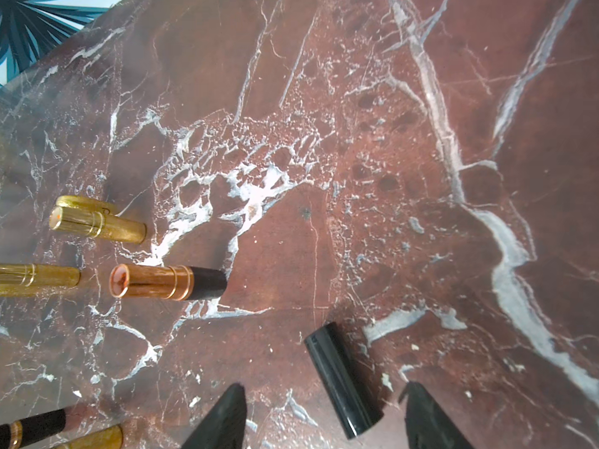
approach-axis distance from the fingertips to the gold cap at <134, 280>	57 millimetres.
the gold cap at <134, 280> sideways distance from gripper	Left 98 millimetres.
